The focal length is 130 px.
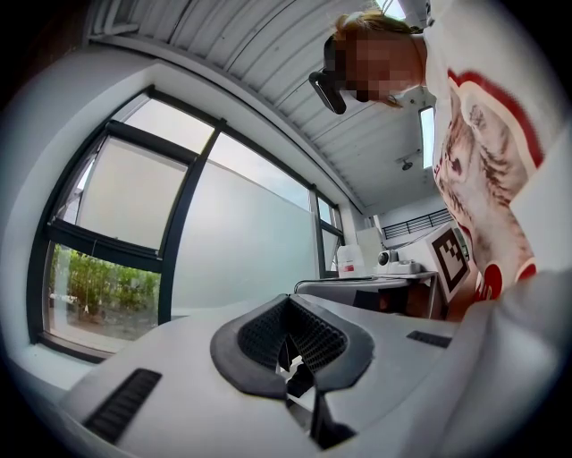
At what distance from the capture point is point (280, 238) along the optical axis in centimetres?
152.1

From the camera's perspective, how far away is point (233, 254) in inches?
42.26

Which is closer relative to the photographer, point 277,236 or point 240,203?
point 240,203

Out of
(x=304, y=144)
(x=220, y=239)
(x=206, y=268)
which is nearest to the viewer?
(x=206, y=268)

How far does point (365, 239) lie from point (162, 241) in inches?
115.41

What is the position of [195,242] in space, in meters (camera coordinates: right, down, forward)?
(-0.669, 0.121, 0.870)

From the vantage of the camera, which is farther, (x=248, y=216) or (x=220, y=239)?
(x=248, y=216)

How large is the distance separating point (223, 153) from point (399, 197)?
14.406ft

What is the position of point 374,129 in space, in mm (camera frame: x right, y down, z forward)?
(1406, -1571, 1665)

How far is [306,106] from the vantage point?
4.776 ft

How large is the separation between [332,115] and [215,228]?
209.8cm

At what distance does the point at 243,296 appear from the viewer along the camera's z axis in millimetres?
1022

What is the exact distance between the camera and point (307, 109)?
4.891 feet

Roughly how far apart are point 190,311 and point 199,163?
3.716 feet

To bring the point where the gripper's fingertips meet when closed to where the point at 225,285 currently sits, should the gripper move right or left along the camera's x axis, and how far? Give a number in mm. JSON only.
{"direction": "left", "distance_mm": 485}

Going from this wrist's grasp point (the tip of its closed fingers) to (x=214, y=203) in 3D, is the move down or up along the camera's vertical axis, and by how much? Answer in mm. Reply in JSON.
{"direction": "up", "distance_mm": 249}

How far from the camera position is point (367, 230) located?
2468 mm

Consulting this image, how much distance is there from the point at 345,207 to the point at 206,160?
287.8cm

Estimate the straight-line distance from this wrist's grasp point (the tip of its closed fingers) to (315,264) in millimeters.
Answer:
1889

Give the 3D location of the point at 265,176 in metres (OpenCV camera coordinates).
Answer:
(-0.264, -0.627, 1.624)

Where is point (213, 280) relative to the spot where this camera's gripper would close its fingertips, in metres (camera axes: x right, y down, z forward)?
(-0.558, 0.350, 0.781)

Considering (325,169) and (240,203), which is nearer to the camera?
(240,203)

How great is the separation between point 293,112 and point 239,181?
1.270 m

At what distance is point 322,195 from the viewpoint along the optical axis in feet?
8.707

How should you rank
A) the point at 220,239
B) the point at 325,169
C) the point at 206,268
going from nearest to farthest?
1. the point at 206,268
2. the point at 220,239
3. the point at 325,169

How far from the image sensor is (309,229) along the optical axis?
2025 mm

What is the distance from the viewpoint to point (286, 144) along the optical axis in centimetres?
162.1
